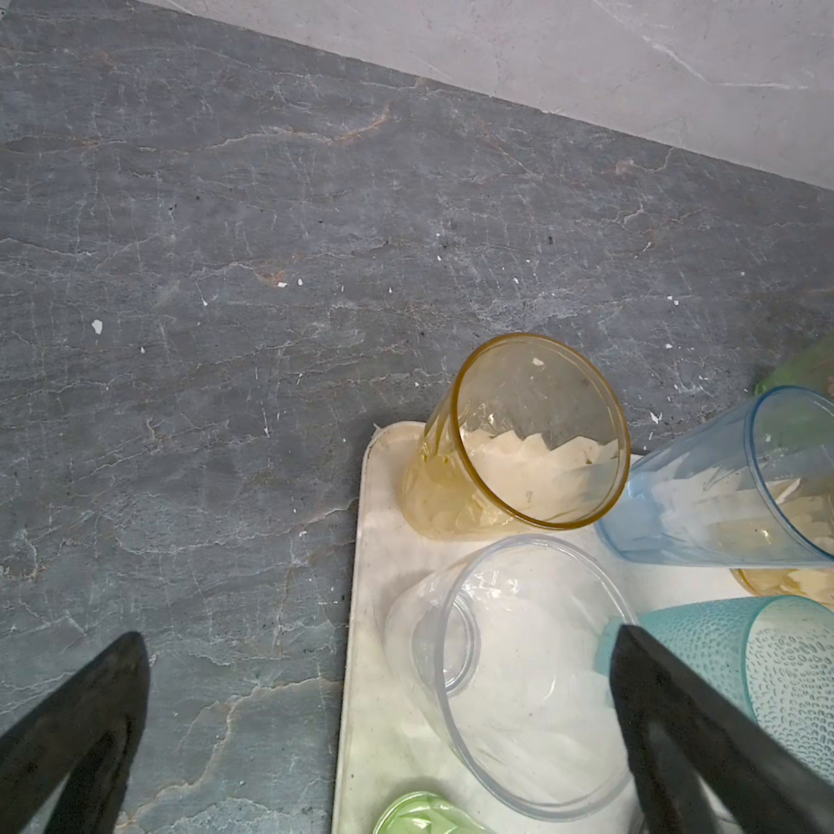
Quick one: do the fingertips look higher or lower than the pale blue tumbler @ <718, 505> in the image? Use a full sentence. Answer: In the image, the fingertips appear lower than the pale blue tumbler @ <718, 505>.
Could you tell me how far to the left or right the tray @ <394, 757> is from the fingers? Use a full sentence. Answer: Lining my fingers up with the tray takes a sideways move of 0.3 inches right.
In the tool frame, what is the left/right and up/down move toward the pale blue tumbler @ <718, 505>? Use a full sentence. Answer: The alignment correction needed for the pale blue tumbler @ <718, 505> in the gripper frame is 6.8 inches right and 2.6 inches down.
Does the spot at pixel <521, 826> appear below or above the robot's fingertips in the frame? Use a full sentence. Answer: The spot at pixel <521, 826> appears below the robot's fingertips in the frame.
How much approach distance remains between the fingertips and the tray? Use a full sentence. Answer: Depth-wise, along the approach, the tray lies in front of the fingers by 3.5 inches.
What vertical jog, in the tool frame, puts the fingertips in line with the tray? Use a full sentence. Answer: In the tool frame, the up-or-down offset from the tool line to the tray is 7.9 inches down.
